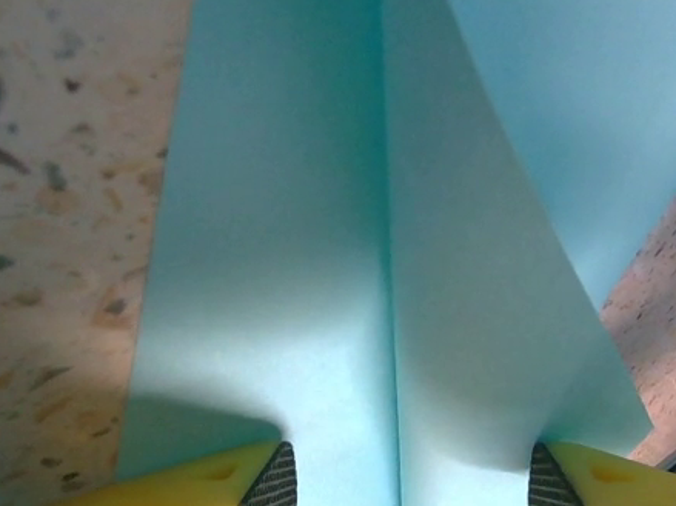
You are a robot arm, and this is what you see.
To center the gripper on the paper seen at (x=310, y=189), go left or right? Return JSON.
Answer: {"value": "left"}
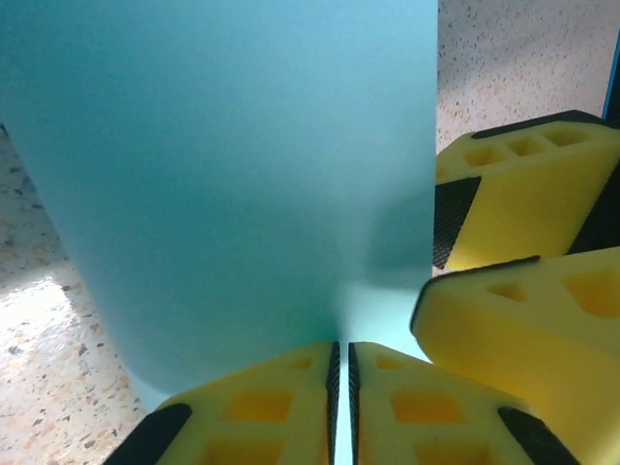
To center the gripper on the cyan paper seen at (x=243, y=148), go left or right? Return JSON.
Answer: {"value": "left"}
